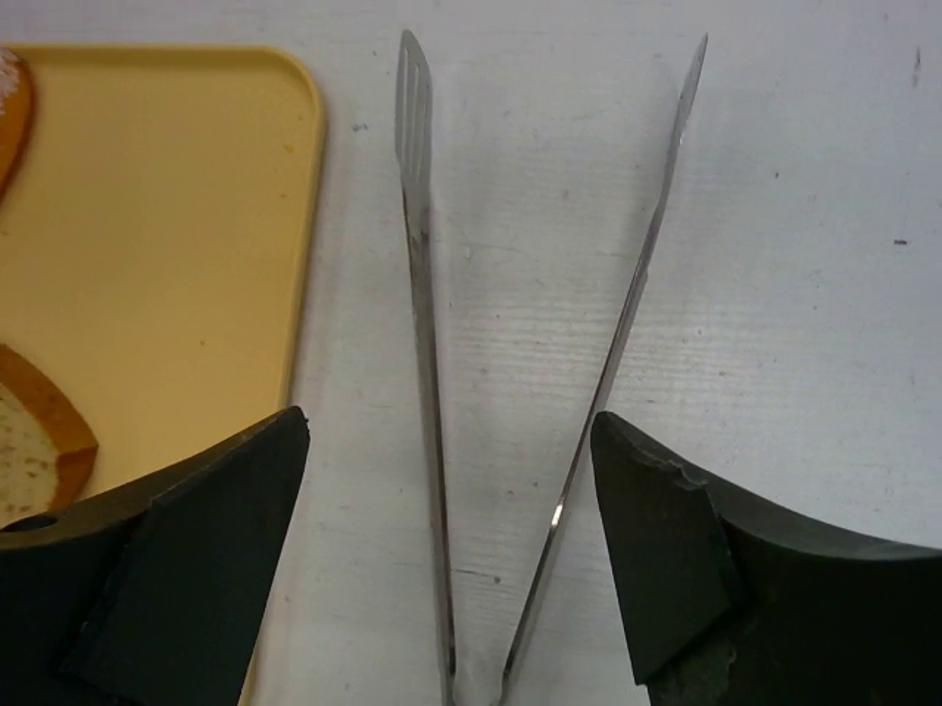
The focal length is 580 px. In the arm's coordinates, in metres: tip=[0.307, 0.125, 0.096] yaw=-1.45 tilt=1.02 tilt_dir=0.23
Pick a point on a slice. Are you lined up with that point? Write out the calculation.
Slice: pixel (37, 441)
Spot straight below the gripper: (493, 429)
Offset right in the picture ≈ -0.189 m
Offset up in the picture ≈ -0.007 m
Picture right, in the arm's axes = (cos(yaw), sin(yaw)) = (cos(-1.45), sin(-1.45)) = (0.121, -0.993)
Picture up, in the arm's axes = (-sin(yaw), cos(yaw)) = (0.993, 0.121)
Move = offset right × picture right + offset up × picture up = -0.189 × (0.121, -0.993) + (-0.007) × (0.993, 0.121) = (-0.030, 0.187) m
Goal = tip + move = (0.307, 0.125) + (-0.030, 0.187) = (0.277, 0.312) m
Distance to move = √((-0.030)² + 0.187²) = 0.189 m
Lined up (within 0.02 m)? 0.189 ≥ 0.02, so no
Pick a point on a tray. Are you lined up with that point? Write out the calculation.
Tray: pixel (162, 221)
Spot straight below the gripper: (493, 429)
Offset right in the picture ≈ -0.155 m
Offset up in the picture ≈ 0.094 m
Picture right, in the arm's axes = (cos(yaw), sin(yaw)) = (cos(-1.45), sin(-1.45)) = (0.121, -0.993)
Picture up, in the arm's axes = (-sin(yaw), cos(yaw)) = (0.993, 0.121)
Move = offset right × picture right + offset up × picture up = -0.155 × (0.121, -0.993) + 0.094 × (0.993, 0.121) = (0.075, 0.165) m
Goal = tip + move = (0.307, 0.125) + (0.075, 0.165) = (0.382, 0.290) m
Distance to move = √(0.075² + 0.165²) = 0.181 m
Lined up (within 0.02 m)? 0.181 ≥ 0.02, so no
